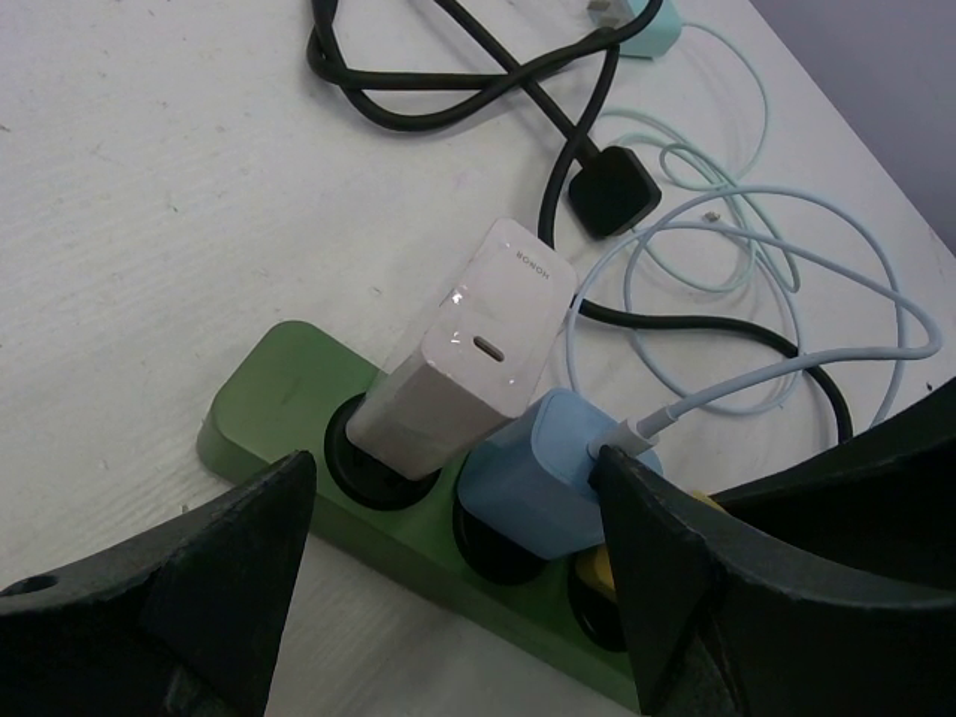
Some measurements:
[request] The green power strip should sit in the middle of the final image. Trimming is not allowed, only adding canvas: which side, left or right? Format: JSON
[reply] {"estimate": "left"}
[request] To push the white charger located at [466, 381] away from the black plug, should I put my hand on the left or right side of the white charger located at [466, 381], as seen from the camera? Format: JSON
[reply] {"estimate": "right"}
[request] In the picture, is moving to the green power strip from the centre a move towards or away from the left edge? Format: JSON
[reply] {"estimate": "towards"}
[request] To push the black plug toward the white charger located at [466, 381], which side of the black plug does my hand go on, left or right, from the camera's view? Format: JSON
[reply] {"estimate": "right"}
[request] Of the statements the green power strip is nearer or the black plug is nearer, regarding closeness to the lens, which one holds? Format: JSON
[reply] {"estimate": "the green power strip is nearer"}
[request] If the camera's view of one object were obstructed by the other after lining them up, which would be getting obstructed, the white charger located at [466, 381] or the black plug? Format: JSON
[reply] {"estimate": "the black plug"}
